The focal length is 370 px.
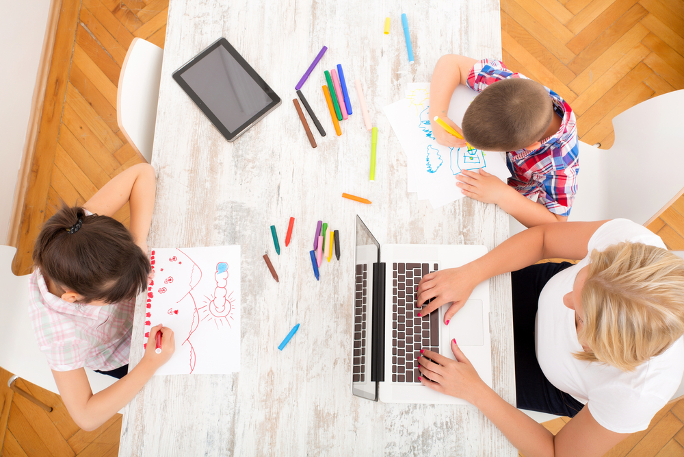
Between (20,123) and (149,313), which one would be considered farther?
(20,123)

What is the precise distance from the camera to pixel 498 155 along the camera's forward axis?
100 cm

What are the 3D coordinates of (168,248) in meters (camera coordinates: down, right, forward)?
(0.05, -0.44, 0.95)

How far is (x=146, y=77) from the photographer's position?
42.0 inches

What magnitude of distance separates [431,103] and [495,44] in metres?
0.27

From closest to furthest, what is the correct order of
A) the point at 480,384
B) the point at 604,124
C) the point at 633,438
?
the point at 480,384, the point at 633,438, the point at 604,124

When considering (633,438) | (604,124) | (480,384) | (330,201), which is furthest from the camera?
(604,124)

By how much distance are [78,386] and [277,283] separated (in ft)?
1.75

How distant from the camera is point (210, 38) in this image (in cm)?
107

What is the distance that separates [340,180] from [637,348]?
0.70 meters

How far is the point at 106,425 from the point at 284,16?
1.70 meters

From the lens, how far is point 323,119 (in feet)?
3.36

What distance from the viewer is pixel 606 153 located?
118cm

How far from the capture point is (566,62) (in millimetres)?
1842

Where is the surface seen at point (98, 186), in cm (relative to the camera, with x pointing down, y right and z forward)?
(-20, -118, 180)

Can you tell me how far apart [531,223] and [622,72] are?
4.55 feet

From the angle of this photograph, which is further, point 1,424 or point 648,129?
point 1,424

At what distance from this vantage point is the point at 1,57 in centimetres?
169

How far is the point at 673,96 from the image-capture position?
3.13 ft

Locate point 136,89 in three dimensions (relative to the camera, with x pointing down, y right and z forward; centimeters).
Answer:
(-38, -57, 104)

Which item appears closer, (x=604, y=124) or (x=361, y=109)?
(x=361, y=109)

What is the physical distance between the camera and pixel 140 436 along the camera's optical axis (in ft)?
2.80

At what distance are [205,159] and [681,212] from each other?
6.60 ft
